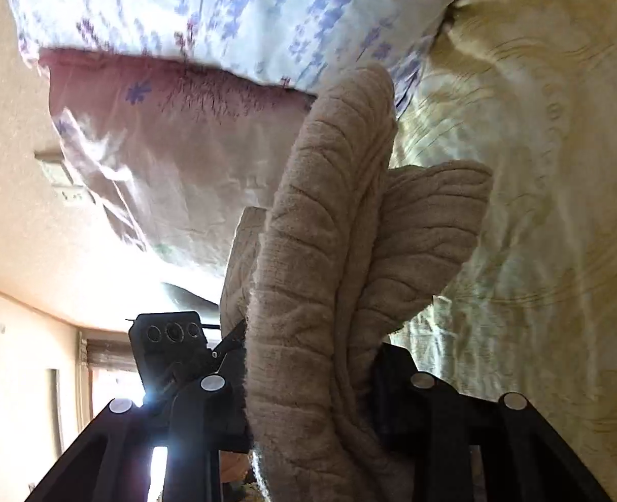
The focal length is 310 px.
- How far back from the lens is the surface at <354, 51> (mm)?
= 185
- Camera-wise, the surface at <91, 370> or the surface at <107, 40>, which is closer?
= surface at <107, 40>
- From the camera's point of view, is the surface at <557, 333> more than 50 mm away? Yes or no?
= yes
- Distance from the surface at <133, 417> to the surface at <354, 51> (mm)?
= 232
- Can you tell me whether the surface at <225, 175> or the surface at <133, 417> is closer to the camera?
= surface at <133, 417>
